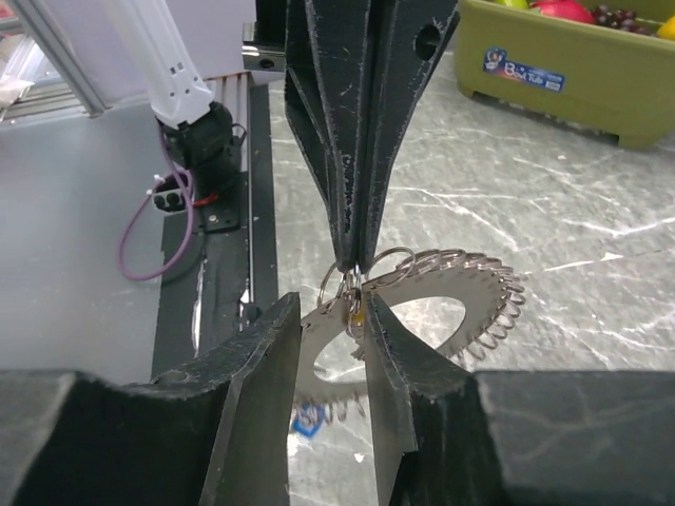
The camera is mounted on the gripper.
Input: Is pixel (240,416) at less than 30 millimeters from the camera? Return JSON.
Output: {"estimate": false}
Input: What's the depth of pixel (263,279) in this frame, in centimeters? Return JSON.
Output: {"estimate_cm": 54.6}
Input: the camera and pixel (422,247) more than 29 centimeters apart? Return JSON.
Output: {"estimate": true}
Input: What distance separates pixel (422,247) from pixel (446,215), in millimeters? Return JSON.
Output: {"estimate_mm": 63}
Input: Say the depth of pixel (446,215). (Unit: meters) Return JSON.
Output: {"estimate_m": 0.571}
